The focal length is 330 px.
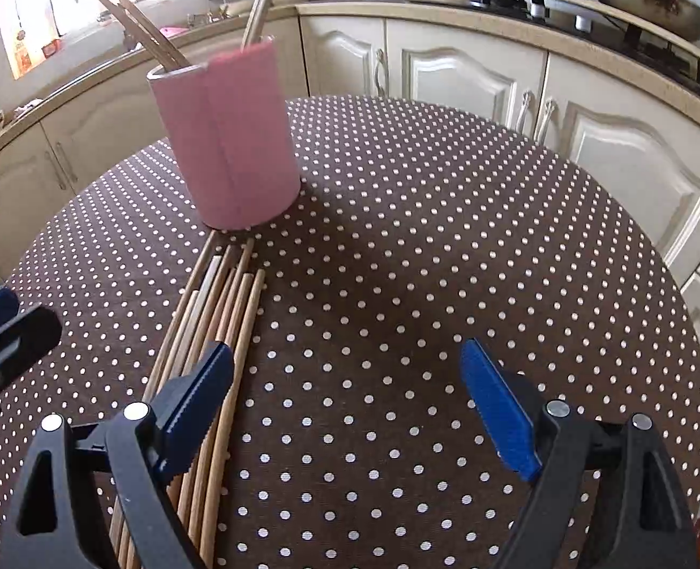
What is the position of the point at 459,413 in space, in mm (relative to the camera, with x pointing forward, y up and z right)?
(127, -56, 46)

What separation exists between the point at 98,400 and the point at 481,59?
0.726 metres

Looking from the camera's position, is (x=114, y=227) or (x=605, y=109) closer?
(x=114, y=227)

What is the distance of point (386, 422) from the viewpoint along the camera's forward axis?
0.129 metres

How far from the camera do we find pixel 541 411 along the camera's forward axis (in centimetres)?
7.2

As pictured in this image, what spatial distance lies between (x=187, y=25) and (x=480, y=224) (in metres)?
1.457

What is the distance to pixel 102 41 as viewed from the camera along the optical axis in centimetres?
76.4

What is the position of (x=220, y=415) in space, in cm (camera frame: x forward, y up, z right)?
(13.2, -6.0, -5.7)

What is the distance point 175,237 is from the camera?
0.210 m

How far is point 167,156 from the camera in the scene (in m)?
0.296

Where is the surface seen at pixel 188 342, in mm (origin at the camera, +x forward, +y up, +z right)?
(155, -31, -83)

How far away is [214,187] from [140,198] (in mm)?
129

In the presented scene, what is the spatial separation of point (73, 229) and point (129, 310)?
0.160 m

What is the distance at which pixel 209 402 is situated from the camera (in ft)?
0.303

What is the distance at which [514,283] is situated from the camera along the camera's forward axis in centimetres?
16.5

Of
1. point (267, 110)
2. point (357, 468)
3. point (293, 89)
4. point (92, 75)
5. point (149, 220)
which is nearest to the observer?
point (357, 468)

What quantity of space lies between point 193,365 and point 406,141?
9.41 inches

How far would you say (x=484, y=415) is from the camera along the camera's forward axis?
9.1cm

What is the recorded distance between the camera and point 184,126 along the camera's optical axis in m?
0.148

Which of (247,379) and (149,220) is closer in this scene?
(247,379)

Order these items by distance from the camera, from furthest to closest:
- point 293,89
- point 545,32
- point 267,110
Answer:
point 293,89, point 545,32, point 267,110

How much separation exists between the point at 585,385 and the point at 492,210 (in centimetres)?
12.8

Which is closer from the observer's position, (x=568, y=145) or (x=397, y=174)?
(x=397, y=174)
